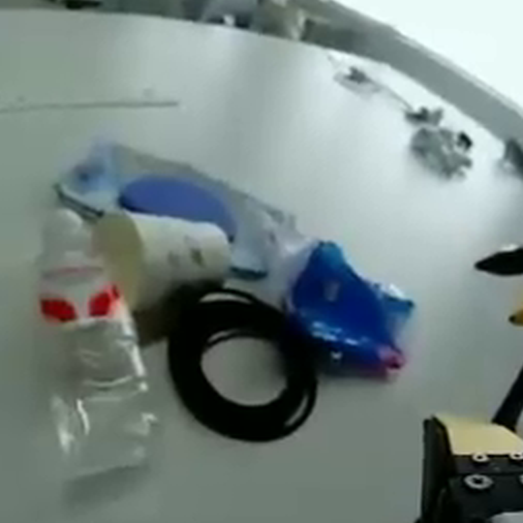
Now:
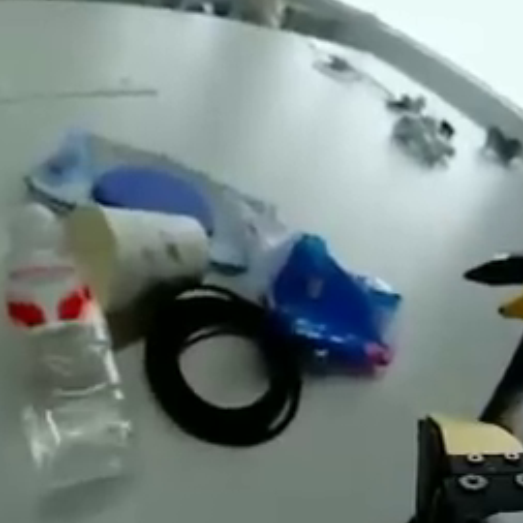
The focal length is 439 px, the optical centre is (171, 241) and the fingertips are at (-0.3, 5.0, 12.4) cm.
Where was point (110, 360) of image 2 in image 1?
[137, 355]
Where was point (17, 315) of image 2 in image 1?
[50, 311]
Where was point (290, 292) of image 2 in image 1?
[308, 296]
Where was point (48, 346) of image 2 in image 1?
[79, 340]
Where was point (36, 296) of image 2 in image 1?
[68, 294]
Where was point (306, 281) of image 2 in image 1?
[323, 285]
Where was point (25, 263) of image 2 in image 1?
[57, 264]
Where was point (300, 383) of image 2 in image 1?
[316, 382]
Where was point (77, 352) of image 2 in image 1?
[106, 346]
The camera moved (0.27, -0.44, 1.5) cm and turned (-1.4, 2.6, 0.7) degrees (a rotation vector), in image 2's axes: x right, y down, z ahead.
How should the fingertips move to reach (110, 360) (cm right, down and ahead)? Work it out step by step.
Same point in image 1: (137, 355)
Lens distortion: too large to triangulate
Depth ≈ 20.7 cm
Right of the camera ≈ -3.0 cm
Down from the camera ≈ 5.8 cm
Offset = (right, down, depth) - fingertips = (-3.0, 5.8, 20.7) - (-0.3, 5.0, 12.4) = (-2.7, 0.8, 8.3) cm
Between the fingers? no
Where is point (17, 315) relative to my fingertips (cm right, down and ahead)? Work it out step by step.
Same point in image 1: (50, 311)
Lens distortion: too large to triangulate
Depth ≈ 21.0 cm
Right of the camera ≈ -7.8 cm
Down from the camera ≈ 3.7 cm
Offset = (right, down, depth) - fingertips = (-7.8, 3.7, 21.0) - (-0.3, 5.0, 12.4) = (-7.5, -1.3, 8.6) cm
Between the fingers? no
